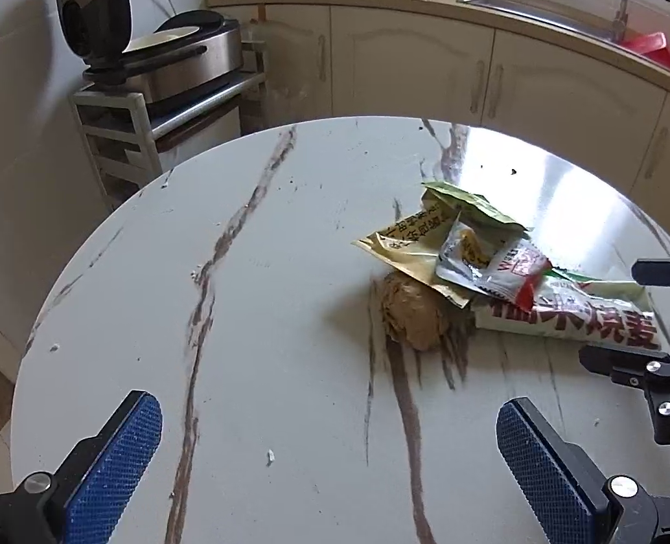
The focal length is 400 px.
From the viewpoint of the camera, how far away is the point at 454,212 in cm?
27.4

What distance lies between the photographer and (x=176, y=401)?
21.4 centimetres

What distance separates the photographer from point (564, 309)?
22.1cm

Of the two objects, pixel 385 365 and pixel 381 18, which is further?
pixel 381 18

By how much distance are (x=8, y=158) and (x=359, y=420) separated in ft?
3.139

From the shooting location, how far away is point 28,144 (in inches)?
28.42

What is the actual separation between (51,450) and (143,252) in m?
0.172

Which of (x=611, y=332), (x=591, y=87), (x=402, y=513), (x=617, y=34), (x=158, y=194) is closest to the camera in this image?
(x=402, y=513)

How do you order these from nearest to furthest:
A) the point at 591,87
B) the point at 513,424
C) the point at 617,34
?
the point at 513,424 < the point at 591,87 < the point at 617,34

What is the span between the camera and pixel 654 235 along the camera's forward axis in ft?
1.028

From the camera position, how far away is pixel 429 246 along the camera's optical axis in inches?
10.26

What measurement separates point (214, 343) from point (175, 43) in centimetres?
75.4

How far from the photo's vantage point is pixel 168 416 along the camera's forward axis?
0.680 feet

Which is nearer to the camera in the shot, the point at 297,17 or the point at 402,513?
the point at 402,513

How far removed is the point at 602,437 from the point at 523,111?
833 millimetres

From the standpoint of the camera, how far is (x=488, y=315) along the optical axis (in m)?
0.230

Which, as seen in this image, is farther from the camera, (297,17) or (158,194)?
(297,17)

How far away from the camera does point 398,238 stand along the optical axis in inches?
10.39

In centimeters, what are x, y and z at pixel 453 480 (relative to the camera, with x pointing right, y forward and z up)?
(6.0, 18.0, -10.3)

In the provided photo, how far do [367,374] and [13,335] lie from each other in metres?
1.062

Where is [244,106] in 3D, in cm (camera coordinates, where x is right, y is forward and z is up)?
(-23.5, 100.0, 43.6)

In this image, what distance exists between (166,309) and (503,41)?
85.9 cm

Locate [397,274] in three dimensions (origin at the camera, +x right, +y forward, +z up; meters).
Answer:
(0.038, 0.247, -0.002)
